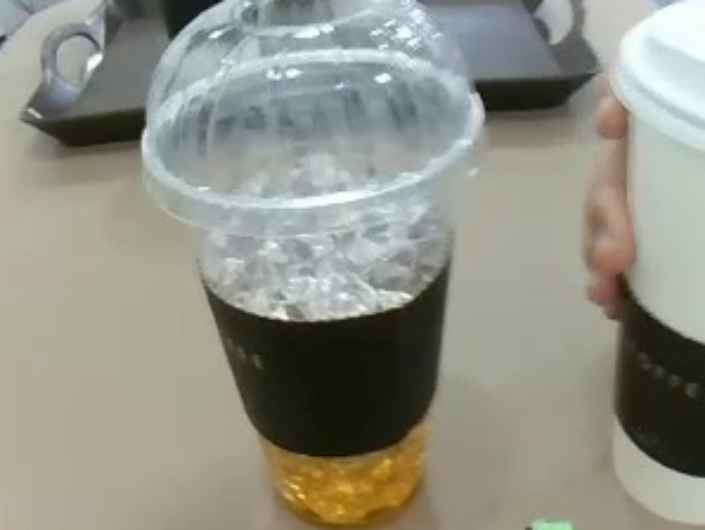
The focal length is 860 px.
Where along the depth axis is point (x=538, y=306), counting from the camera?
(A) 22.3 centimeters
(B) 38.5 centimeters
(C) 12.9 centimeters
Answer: (B)
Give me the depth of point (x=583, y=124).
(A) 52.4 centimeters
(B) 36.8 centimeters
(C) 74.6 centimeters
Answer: (A)
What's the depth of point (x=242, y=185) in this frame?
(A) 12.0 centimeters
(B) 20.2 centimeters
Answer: (B)
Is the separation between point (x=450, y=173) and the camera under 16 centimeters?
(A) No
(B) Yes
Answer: (A)
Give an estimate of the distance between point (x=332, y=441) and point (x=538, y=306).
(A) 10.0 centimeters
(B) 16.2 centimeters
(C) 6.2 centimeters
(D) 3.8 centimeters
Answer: (B)
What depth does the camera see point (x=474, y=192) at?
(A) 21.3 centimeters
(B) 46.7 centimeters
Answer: (B)
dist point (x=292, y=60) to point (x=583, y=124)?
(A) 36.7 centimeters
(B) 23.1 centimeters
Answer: (A)
